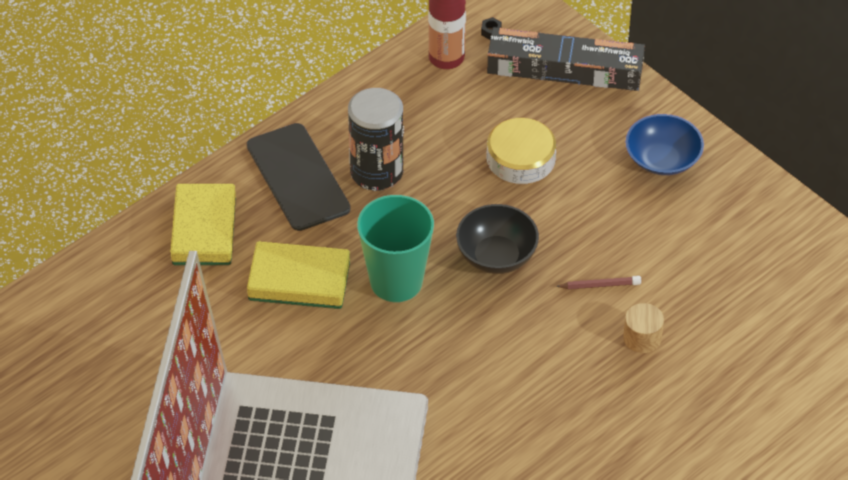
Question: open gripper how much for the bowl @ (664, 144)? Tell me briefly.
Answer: Something like 0.09 m.

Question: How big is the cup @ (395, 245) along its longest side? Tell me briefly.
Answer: About 0.13 m, I think.

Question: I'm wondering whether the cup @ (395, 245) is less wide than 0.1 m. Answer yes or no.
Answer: yes

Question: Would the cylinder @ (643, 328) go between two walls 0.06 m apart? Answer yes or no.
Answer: yes

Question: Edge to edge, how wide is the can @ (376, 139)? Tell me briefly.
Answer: The can @ (376, 139): about 0.06 m.

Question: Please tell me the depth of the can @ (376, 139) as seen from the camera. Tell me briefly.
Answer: It's about 3.01 m away.

